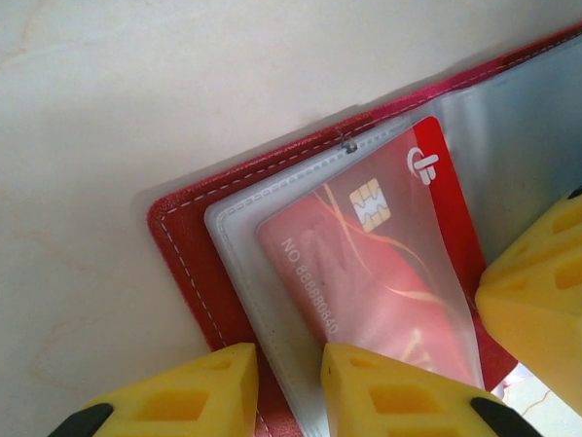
Q: Find the depth of the point at (12, 155). Answer in centimeters.
A: 7.0 centimetres
Q: Find the distance between the point at (455, 207) and the camera. Answer in centimeters.
A: 10.2 centimetres
Q: In three-dimensional space, how far apart are the point at (558, 160) and the point at (455, 207)? Answer in centimeters.
A: 4.3 centimetres
Q: Quick one: the point at (558, 160) nearer the lens than the point at (249, 405)? Answer yes or no.
A: no
Q: What's the depth to the point at (160, 409)? Answer in centimeters.
A: 6.8 centimetres
